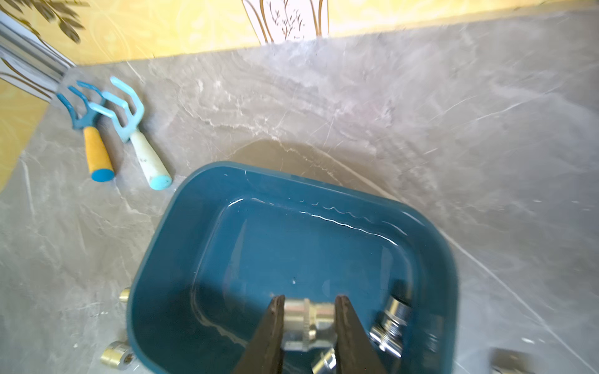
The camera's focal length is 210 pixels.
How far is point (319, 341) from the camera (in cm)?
8.1
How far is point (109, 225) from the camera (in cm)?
29.0
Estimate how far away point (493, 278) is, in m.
0.19
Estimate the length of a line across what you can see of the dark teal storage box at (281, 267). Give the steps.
Real span: about 24.8 cm
Opposite edges: (139, 267), (455, 267)
Span in pixels = 455 - 139 = 316 px
